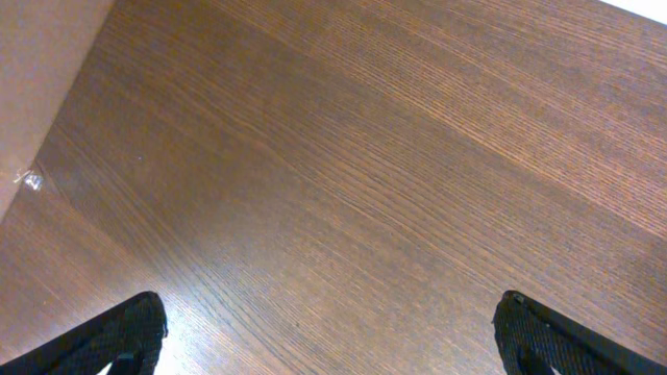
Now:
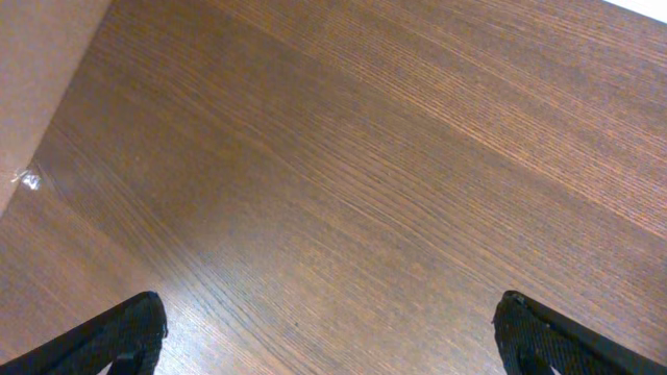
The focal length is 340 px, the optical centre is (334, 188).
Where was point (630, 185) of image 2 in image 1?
[630, 187]
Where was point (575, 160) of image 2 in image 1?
[576, 162]
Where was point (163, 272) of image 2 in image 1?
[164, 272]
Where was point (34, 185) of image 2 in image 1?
[37, 186]
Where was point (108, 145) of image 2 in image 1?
[111, 145]
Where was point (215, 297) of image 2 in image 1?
[216, 297]
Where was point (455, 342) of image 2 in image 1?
[456, 342]
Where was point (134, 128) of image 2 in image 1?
[137, 129]
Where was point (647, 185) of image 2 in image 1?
[648, 187]
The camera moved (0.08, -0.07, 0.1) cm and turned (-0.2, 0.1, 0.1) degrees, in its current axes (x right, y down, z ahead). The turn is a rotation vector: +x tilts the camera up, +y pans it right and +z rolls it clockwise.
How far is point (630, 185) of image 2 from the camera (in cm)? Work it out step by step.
In image 1: (630, 187)
Lens distortion: small
Corrected for the turn = (630, 187) rotated by (0.2, -0.1, -0.1) degrees = (629, 185)
Parallax in x = 629 - 630 = -1 px, too small to triangulate
Depth by eye ≈ 26.6 cm
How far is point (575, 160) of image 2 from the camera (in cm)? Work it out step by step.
In image 1: (576, 162)
Lens distortion: small
Corrected for the turn = (576, 162) rotated by (0.2, -0.1, -0.1) degrees = (575, 160)
Parallax in x = 575 - 575 = 0 px, too small to triangulate
Depth by eye ≈ 27.6 cm
